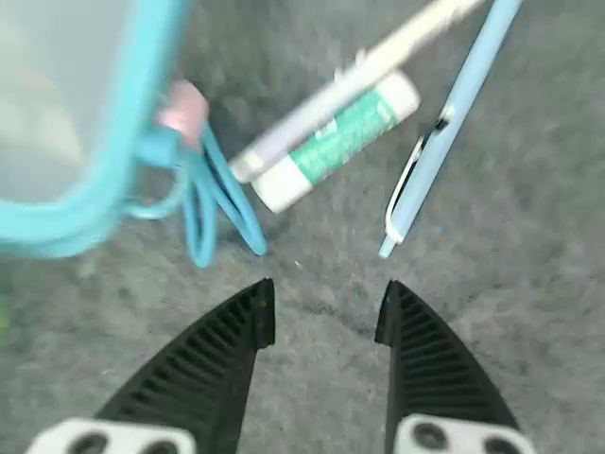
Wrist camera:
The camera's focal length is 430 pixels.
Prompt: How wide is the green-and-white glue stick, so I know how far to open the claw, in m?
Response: 0.018

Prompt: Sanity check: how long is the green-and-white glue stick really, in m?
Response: 0.084

